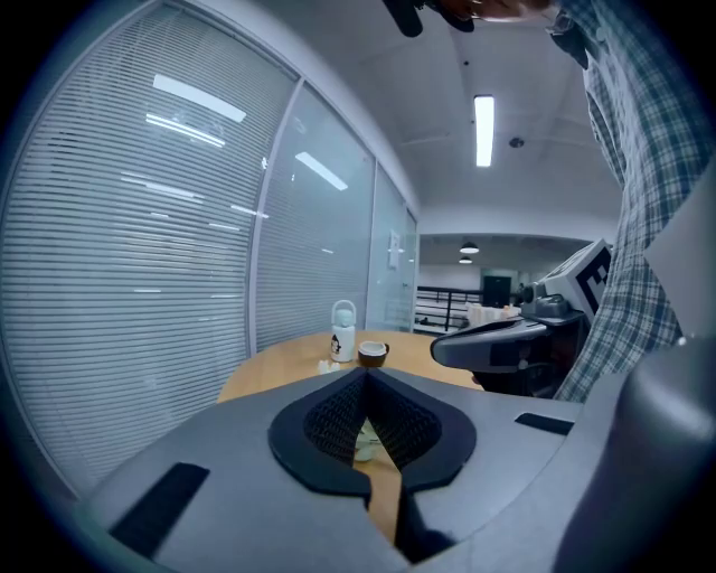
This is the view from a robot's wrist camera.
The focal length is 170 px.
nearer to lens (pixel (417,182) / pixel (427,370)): Pixel (427,370).
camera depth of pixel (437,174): 2.75 m.
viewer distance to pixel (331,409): 0.07 m.
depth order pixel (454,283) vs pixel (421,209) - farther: Pixel (454,283).
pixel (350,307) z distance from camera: 0.62 m.
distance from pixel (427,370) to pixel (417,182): 3.45 m.
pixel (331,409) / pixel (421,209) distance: 3.70 m.
